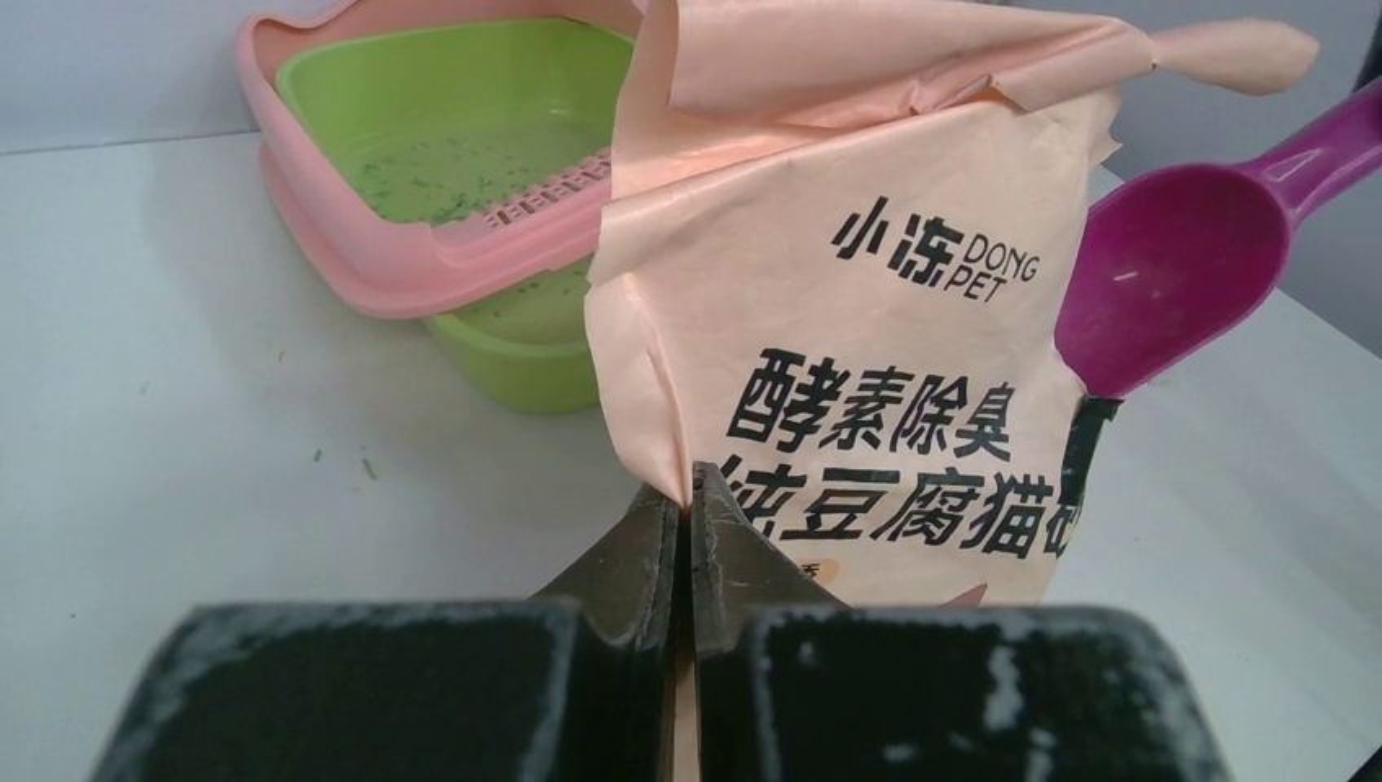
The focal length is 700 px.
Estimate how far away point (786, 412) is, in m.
0.142
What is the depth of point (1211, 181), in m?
0.221
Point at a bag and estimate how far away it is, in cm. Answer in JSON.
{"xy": [861, 142], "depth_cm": 12.2}
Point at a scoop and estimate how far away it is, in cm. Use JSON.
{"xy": [1187, 232], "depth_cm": 22.8}
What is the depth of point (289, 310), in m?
0.426
